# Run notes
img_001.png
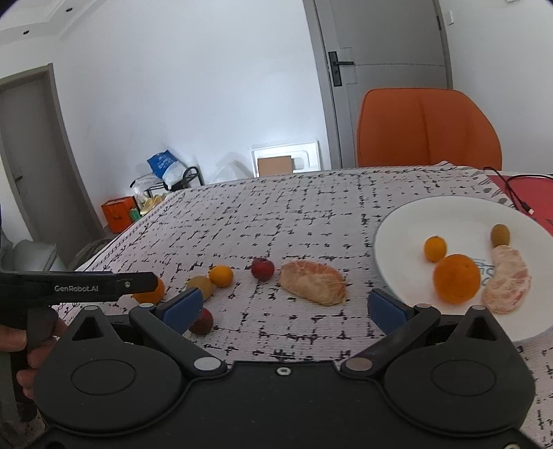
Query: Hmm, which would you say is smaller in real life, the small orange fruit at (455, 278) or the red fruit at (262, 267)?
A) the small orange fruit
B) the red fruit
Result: B
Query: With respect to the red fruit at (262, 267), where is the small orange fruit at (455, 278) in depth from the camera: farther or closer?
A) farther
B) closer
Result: B
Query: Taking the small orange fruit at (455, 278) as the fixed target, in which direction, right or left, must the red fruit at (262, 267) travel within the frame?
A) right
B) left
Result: A
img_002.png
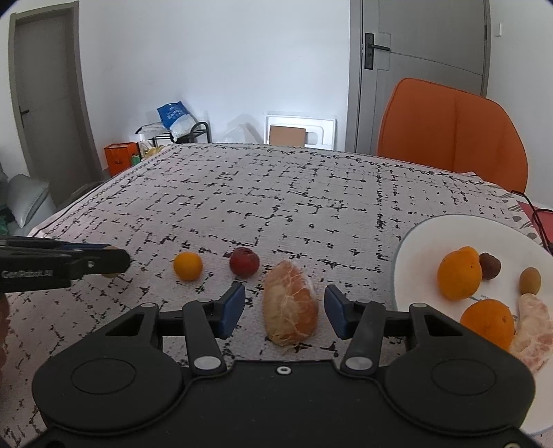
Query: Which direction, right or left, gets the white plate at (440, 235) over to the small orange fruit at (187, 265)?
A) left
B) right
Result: A
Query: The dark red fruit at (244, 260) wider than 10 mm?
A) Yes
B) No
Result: A
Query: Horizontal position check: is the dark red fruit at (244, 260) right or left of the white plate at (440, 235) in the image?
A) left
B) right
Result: A
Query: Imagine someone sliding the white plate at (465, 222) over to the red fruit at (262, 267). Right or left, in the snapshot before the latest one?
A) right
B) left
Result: B
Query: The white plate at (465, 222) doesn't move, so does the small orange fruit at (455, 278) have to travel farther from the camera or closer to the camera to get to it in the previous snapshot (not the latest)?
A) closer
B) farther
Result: B
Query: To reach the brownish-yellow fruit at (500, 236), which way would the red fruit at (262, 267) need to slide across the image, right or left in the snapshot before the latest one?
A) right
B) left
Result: A
